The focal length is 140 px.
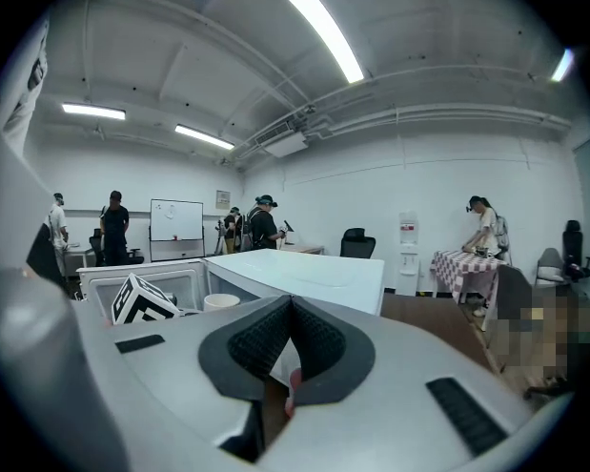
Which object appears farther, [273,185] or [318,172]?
[273,185]

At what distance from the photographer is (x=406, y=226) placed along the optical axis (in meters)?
1.826

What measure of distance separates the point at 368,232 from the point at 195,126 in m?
3.820

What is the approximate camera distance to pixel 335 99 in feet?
6.121

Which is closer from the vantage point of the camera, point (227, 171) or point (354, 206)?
point (354, 206)

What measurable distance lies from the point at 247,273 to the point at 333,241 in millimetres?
2543

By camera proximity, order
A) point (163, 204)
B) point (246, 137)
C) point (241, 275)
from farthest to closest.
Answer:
1. point (246, 137)
2. point (163, 204)
3. point (241, 275)

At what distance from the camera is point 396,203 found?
1.995 meters

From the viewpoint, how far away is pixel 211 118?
7.213 ft

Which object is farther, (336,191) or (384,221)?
(336,191)

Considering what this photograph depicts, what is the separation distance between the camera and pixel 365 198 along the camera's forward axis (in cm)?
229.5

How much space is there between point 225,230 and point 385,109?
400.7cm

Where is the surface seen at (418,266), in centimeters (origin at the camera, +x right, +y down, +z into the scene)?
(192.1, 49.6, 182.2)

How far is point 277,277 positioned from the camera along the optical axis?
26.4 centimetres

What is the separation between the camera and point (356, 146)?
2311 mm

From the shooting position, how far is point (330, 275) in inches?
10.61

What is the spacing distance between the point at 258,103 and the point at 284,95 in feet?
1.834

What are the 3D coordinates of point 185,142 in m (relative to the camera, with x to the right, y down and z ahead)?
(-2.621, -2.195, 2.529)

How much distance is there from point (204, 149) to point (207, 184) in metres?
0.957

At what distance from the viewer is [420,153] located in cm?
168.1

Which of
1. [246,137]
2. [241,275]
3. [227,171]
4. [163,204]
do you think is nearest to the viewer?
[241,275]

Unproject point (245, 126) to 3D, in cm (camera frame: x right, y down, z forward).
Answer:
(-112.0, -246.0, 264.3)

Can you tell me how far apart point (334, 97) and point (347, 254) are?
8.639 ft
